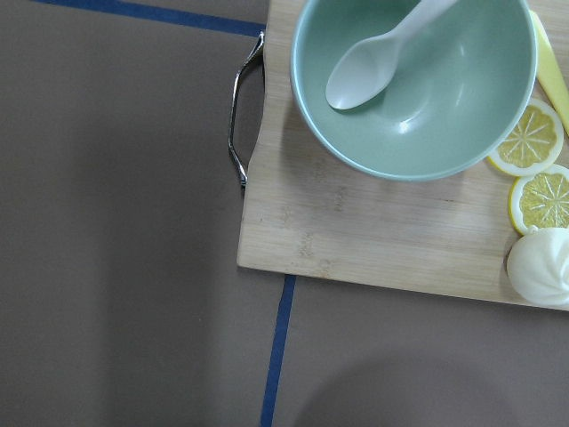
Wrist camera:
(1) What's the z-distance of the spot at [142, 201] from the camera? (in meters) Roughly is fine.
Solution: 0.32
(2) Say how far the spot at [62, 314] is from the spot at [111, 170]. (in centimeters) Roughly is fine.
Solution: 12
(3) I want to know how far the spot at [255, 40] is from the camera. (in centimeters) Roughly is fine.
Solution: 31
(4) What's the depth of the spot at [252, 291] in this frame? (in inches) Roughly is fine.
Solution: 13
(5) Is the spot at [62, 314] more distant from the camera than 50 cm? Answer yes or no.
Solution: No.
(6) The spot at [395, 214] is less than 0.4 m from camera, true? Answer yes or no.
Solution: Yes.
